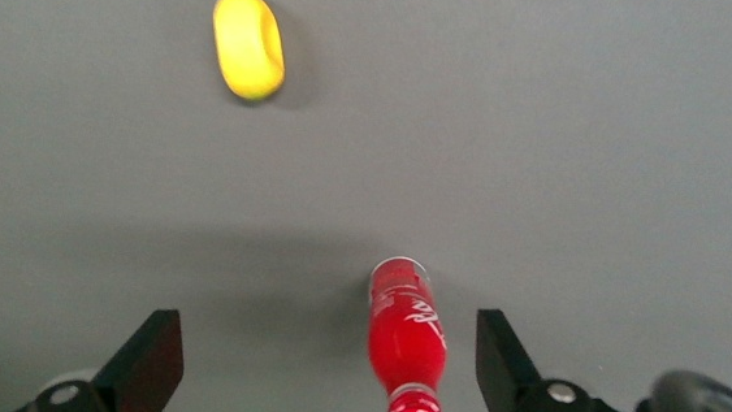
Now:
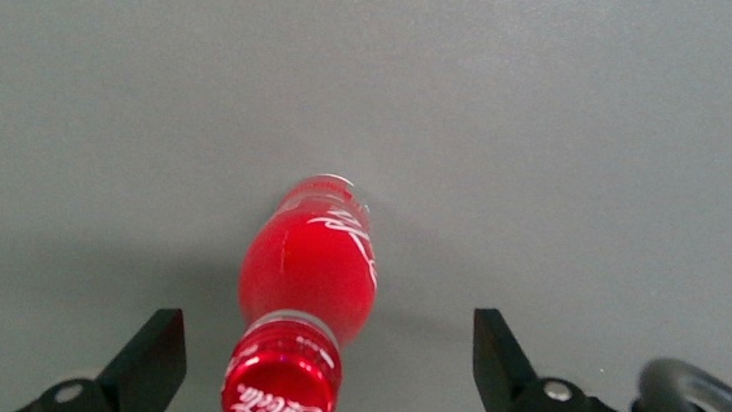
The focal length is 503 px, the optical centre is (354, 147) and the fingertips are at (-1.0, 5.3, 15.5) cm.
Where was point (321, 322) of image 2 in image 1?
[426, 386]
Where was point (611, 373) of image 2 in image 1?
[611, 371]
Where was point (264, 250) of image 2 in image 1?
[384, 342]
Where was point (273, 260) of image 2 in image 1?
[392, 350]
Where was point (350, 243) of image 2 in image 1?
[430, 330]
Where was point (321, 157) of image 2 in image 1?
[393, 246]
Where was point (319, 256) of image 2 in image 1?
[416, 345]
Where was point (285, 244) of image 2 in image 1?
[396, 339]
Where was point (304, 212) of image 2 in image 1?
[399, 310]
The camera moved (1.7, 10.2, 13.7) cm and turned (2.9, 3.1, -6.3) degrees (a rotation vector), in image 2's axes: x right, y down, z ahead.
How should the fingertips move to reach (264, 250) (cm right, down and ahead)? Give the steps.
In image 1: (384, 342)
Lens distortion: small
With the camera's turn undone = (384, 342) rotated by (-2.9, -3.1, 6.3) degrees = (334, 372)
Disparity in y = 372 - 250 = 122 px
Pixels from centre = 372 - 147 = 225 px
Depth = (focal length * move down - pixels from centre * move ahead) / disparity = (503 * 10.2 - 225 * 13.7) / 122 = (5130.6 - 3082.5) / 122 = 2048.1 / 122 = 16.8 cm
Right of the camera = (x - centre x) * depth / focal length = (264 - 354) * 16.8 / 503 = -3.0 cm
Down from the camera = (y - centre y) * depth / focal length = (250 - 147) * 16.8 / 503 = 3.4 cm
From the fingertips = (right, down, depth) - fingertips = (-3.0, 3.4, 16.8) - (-1.0, 5.3, 15.5) = (-2.0, -1.9, 1.3) cm
Between the fingers? no
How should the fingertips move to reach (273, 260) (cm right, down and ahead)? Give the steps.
In image 1: (392, 350)
Lens distortion: small
With the camera's turn undone = (392, 350) rotated by (-2.9, -3.1, 6.3) degrees = (341, 381)
Disparity in y = 381 - 260 = 121 px
Pixels from centre = 381 - 147 = 234 px
Depth = (focal length * move down - pixels from centre * move ahead) / disparity = (503 * 10.2 - 234 * 13.7) / 121 = (5130.6 - 3205.8) / 121 = 1924.8 / 121 = 15.9 cm
Right of the camera = (x - centre x) * depth / focal length = (273 - 354) * 15.9 / 503 = -2.6 cm
Down from the camera = (y - centre y) * depth / focal length = (260 - 147) * 15.9 / 503 = 3.6 cm
From the fingertips = (right, down, depth) - fingertips = (-2.6, 3.6, 15.9) - (-1.0, 5.3, 15.5) = (-1.6, -1.7, 0.4) cm
Between the fingers? maybe
